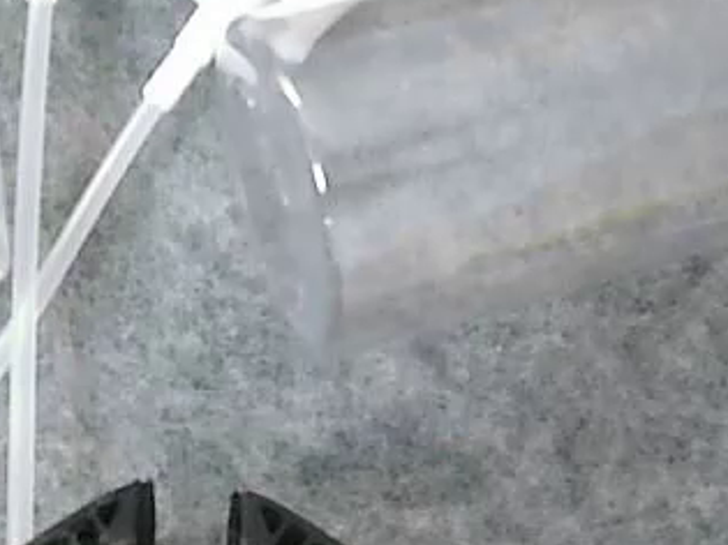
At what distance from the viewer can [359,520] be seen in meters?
0.163

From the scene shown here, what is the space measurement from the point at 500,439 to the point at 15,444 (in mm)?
77

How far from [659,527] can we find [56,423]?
0.098 metres

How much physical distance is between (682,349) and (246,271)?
7.3 centimetres

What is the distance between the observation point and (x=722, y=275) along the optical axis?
18.0cm

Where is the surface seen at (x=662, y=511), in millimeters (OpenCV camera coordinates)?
(48, 39, 172)

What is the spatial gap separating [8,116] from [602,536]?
0.383 ft

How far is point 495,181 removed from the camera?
0.154 m

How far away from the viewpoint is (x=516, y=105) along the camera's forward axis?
155 millimetres

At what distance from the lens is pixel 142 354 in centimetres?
16.1

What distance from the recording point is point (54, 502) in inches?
6.08

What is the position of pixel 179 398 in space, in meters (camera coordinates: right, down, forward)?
(-0.029, 0.020, 0.161)

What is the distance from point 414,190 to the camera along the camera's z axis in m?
0.151

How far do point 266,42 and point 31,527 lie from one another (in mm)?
80

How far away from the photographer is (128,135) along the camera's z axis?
165mm

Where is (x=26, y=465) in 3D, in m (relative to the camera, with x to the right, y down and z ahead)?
(-0.052, 0.029, 0.154)

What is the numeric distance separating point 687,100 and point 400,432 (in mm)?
66

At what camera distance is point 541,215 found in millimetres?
155
